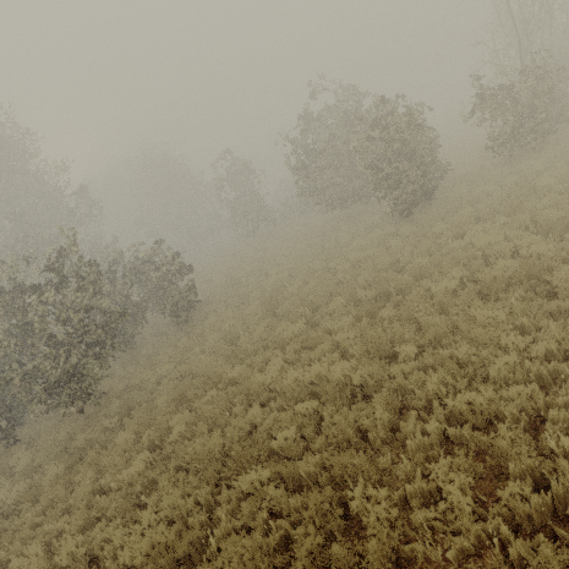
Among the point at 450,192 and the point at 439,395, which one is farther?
the point at 450,192

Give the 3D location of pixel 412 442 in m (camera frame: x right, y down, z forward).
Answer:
(1.79, 2.25, 5.53)

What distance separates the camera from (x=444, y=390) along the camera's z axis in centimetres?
589

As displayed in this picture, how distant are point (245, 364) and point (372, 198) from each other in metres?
17.9

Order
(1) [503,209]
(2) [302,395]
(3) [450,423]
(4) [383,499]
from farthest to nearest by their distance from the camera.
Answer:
(1) [503,209] > (2) [302,395] > (3) [450,423] > (4) [383,499]

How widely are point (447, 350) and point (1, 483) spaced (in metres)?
12.3

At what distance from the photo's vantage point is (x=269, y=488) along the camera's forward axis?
18.8ft

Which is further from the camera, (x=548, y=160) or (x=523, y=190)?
(x=548, y=160)

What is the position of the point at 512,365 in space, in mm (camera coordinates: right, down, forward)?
(3430, 1256, 6145)

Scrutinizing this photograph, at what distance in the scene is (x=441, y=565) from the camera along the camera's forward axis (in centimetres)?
417

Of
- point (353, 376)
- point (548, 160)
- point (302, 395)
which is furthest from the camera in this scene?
point (548, 160)

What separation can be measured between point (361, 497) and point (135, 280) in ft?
48.3

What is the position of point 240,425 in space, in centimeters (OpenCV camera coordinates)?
(-90, 282, 757)

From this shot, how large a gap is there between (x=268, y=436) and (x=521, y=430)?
418 centimetres

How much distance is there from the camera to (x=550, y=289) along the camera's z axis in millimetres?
7965

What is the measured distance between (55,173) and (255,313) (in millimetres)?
20842

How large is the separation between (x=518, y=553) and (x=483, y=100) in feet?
58.2

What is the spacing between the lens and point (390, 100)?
18976mm

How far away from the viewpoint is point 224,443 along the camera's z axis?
775 cm

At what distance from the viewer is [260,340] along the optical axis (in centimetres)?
1188

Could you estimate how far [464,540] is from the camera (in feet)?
13.6
